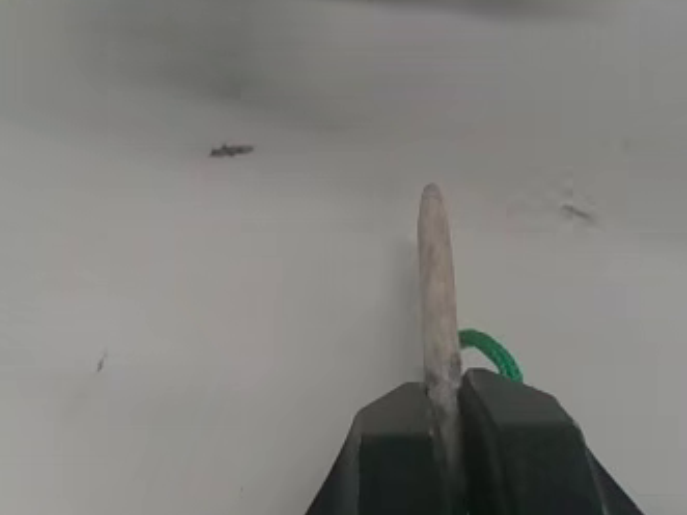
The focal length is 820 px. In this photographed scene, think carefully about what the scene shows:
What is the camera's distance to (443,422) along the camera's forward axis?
9.2cm

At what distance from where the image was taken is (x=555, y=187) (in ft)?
0.51

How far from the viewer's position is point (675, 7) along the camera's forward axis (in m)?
0.19

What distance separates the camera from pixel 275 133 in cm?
16.4

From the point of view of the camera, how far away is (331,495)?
0.07 meters

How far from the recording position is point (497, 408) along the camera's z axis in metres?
0.08

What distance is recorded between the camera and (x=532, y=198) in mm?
152

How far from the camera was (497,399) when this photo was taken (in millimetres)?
82

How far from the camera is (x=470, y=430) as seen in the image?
0.08 metres

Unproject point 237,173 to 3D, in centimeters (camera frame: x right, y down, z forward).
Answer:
(-2.0, -1.6, 15.8)
